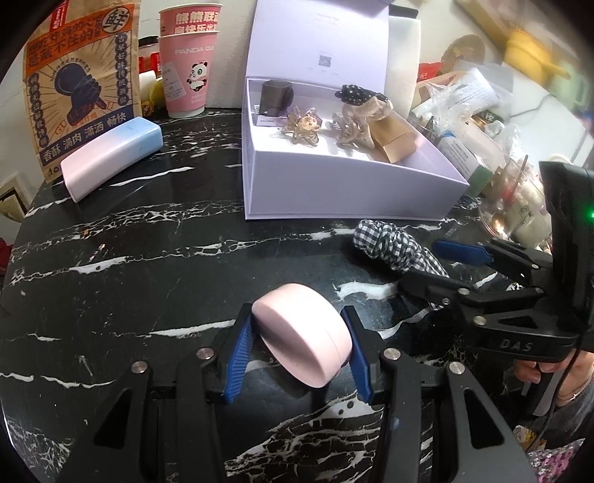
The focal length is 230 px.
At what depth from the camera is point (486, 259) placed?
0.142 metres

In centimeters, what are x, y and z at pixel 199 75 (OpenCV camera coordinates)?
(-13.2, -23.9, 22.0)

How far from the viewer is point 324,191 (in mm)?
164

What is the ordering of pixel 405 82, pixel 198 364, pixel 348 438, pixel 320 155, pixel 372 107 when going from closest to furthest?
pixel 198 364, pixel 348 438, pixel 320 155, pixel 372 107, pixel 405 82

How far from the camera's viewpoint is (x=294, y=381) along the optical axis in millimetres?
112

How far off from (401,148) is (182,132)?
28.5 cm

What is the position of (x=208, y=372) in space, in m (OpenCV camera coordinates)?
(-0.032, 0.044, 0.070)

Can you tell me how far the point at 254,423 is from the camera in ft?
0.305

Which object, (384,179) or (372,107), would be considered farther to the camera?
(372,107)

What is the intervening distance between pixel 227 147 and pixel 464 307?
262 mm

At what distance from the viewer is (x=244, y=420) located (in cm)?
9.3

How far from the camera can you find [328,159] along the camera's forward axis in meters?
0.141

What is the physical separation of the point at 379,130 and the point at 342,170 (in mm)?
167

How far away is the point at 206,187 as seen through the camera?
0.186m

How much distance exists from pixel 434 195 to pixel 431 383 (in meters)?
0.187

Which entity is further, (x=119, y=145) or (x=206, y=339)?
(x=119, y=145)

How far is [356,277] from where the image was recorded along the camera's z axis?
0.527 feet

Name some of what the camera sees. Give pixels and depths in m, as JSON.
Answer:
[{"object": "lavender box", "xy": [334, 193], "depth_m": 0.168}, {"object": "black marble table", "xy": [130, 260], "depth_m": 0.130}, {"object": "pink-and-blue case", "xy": [111, 161], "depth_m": 0.155}, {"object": "tan carton", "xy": [395, 143], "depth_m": 0.242}, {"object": "dark cube", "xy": [276, 97], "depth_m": 0.234}, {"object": "gold star clip", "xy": [303, 125], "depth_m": 0.234}]
